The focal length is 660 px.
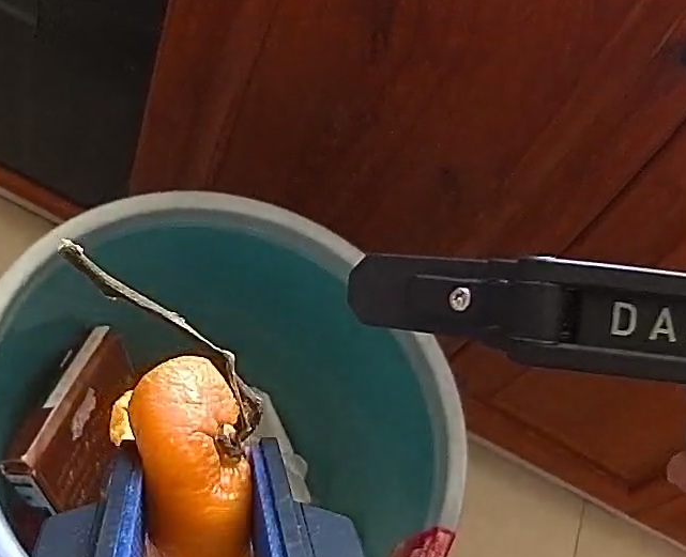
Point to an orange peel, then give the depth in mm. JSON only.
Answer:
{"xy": [197, 493], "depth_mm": 100}

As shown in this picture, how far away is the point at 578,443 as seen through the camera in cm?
71.5

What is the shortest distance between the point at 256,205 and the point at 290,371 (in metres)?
0.12

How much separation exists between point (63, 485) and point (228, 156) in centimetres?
33.5

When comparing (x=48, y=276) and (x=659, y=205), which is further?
(x=659, y=205)

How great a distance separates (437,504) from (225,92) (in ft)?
1.18

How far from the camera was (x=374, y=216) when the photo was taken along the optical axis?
56.4 centimetres

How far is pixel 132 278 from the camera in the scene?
1.108 ft

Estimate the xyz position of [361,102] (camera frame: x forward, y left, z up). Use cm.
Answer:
(48.2, -1.7, 13.1)

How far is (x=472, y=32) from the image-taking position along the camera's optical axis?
16.33 inches

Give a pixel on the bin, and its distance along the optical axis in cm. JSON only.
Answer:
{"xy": [432, 386], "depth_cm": 32.3}

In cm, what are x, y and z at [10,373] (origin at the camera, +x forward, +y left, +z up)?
(27.6, 15.4, -4.5)

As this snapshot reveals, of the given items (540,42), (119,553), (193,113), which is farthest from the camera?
(193,113)

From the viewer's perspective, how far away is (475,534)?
766mm

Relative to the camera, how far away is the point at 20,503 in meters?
0.29

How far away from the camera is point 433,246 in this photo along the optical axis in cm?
56.6

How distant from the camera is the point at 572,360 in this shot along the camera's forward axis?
125 millimetres

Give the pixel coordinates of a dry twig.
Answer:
(154, 306)

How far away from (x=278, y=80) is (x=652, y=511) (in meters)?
0.70

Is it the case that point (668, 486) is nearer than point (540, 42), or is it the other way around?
point (540, 42)
